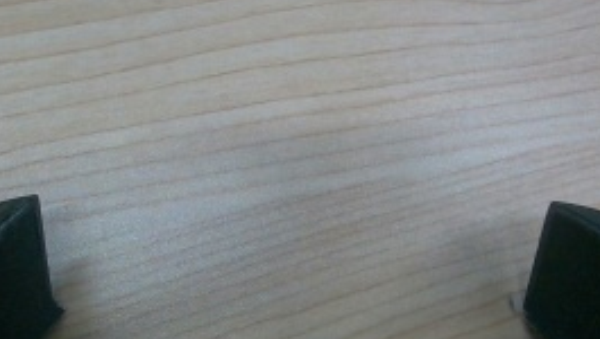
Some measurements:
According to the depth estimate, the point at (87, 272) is 9cm from the camera.
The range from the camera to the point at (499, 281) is 10cm.
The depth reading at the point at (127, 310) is 9cm.
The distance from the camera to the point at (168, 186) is 10cm.
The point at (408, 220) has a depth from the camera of 11cm.
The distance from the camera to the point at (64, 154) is 11cm.
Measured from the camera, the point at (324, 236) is 10cm away.
